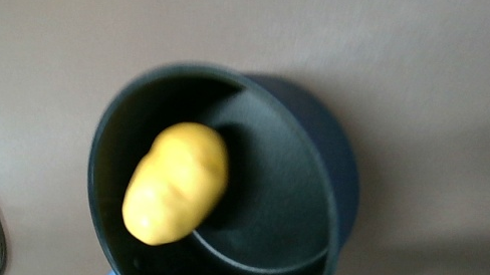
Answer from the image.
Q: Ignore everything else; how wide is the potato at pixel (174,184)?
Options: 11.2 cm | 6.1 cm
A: 6.1 cm
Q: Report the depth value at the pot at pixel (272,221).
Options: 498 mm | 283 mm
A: 283 mm
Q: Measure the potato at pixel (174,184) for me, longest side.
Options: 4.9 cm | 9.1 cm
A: 9.1 cm
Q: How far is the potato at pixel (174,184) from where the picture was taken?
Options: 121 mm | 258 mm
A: 258 mm
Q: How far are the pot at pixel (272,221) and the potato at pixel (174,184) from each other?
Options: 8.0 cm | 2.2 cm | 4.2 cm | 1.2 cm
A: 8.0 cm
